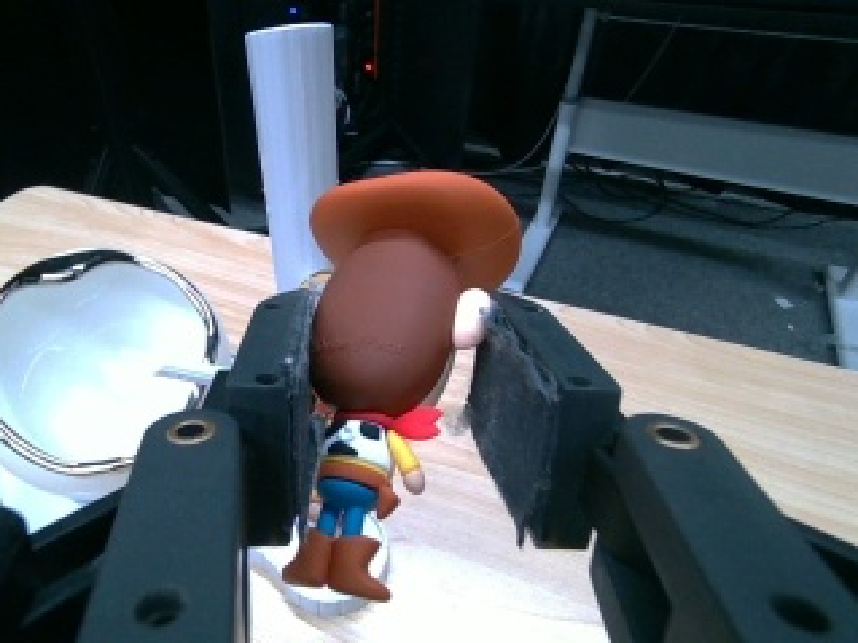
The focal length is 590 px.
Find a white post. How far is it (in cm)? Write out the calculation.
Location: (294, 141)
Edge pixels: (260, 160), (337, 151)
Size in the image = √((337 - 260)² + (160 - 151)²) = 78 px
True size ≈ 1.8 cm
Distance from the camera = focal length × true size / size in the image = 590 × 1.8 / 78 = 13.6 cm
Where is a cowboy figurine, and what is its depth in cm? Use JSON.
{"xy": [388, 348], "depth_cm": 9.5}
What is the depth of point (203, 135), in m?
1.546
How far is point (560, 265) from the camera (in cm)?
155.5
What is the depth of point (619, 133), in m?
1.436
